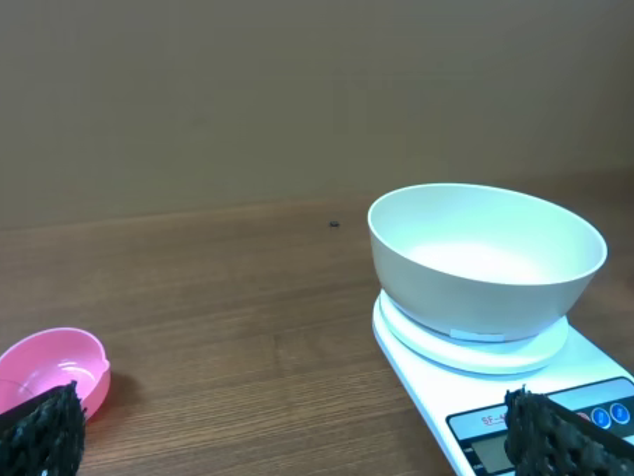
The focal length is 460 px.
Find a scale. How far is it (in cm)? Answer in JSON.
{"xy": [458, 373], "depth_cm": 31.2}
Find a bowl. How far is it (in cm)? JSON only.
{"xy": [489, 258], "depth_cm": 40.7}
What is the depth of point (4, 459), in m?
0.071
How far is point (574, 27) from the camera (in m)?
0.621
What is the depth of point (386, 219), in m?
0.381
